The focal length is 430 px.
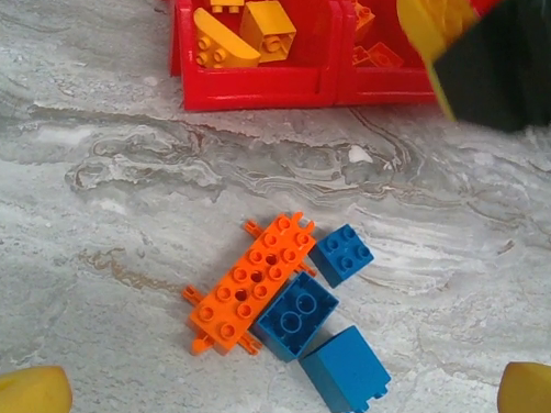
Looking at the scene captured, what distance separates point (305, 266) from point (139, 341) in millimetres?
117

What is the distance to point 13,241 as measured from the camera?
0.848 feet

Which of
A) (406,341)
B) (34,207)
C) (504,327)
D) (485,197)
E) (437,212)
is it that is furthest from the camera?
(485,197)

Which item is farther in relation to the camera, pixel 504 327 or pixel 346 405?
pixel 504 327

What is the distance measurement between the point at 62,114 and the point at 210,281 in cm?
16.1

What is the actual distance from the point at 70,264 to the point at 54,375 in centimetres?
19.2

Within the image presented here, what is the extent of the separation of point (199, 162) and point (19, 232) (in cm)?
12.7

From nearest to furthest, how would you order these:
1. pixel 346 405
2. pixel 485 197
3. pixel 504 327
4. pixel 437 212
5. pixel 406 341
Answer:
pixel 346 405 < pixel 406 341 < pixel 504 327 < pixel 437 212 < pixel 485 197

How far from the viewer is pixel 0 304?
24.0 cm

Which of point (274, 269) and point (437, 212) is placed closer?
point (274, 269)

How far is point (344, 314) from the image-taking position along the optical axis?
0.294 meters

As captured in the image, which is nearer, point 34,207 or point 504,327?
point 34,207

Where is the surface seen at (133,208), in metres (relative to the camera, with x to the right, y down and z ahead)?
(-0.096, 0.001, 0.290)

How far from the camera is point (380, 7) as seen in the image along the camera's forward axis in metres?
0.453

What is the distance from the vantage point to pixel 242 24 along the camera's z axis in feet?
1.256

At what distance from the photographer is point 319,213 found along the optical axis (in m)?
0.328

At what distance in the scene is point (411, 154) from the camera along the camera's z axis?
38.4 centimetres

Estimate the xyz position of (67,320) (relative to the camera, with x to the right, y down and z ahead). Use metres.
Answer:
(-0.121, 0.066, 0.245)

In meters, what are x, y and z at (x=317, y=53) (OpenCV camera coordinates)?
(0.033, -0.120, 0.344)

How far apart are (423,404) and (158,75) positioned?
0.313 metres

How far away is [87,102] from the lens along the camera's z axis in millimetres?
320

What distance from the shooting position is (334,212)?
332mm

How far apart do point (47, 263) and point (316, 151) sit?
0.213 meters
